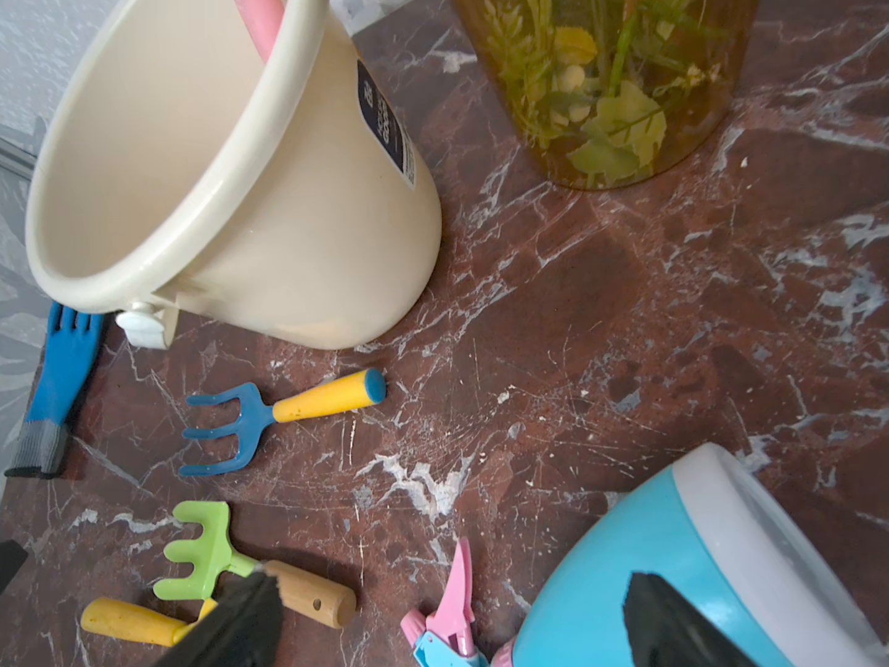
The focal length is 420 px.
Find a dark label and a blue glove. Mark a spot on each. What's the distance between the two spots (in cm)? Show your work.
Dark label: pixel (392, 137), depth ≈ 24.4 cm
Blue glove: pixel (76, 329), depth ≈ 52.9 cm
Gap in the image plane ≈ 45.2 cm
Depth gap = 52.9 - 24.4 = 28.5 cm
Total distance = sqrt(gap in the image plane^2 + depth gap^2) = sqrt(45.2^2 + 28.5^2) = 53.4 cm
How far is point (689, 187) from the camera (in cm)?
26.1
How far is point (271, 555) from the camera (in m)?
0.333
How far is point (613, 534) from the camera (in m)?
0.176
